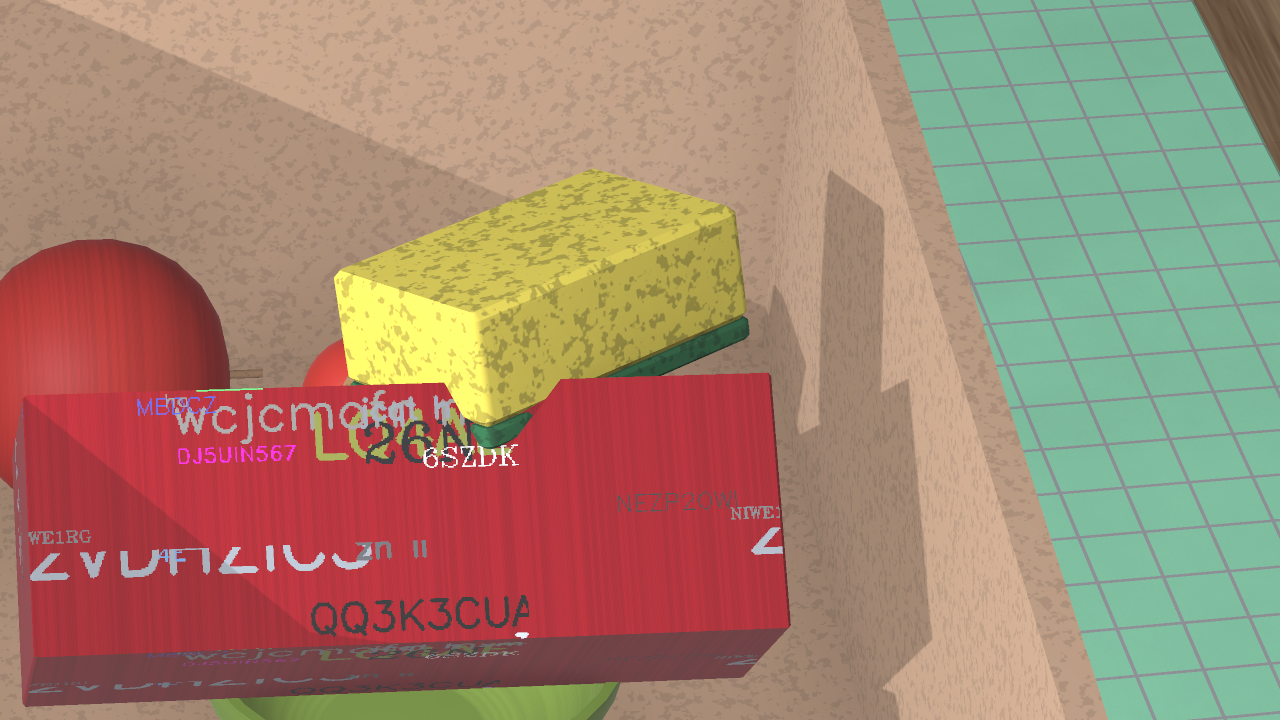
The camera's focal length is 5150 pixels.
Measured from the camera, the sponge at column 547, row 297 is 136 centimetres away.
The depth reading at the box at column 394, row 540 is 135 centimetres.
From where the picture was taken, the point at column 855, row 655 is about 150 centimetres away.
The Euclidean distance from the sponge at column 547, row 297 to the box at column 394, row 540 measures 8 centimetres.
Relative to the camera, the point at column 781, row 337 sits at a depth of 159 centimetres.
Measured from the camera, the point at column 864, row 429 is 147 centimetres away.
